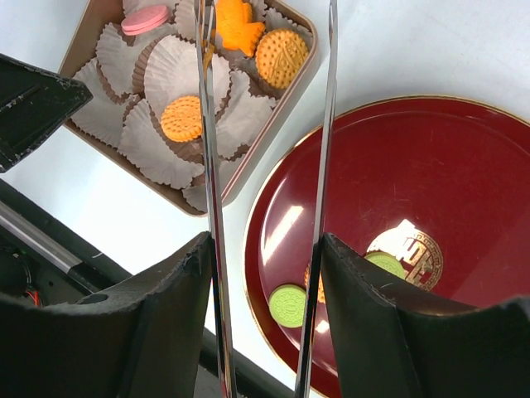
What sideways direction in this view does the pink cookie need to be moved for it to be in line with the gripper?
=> right
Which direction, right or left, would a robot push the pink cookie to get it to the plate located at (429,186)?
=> right
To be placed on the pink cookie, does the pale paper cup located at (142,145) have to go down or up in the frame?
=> up
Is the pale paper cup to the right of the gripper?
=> nope
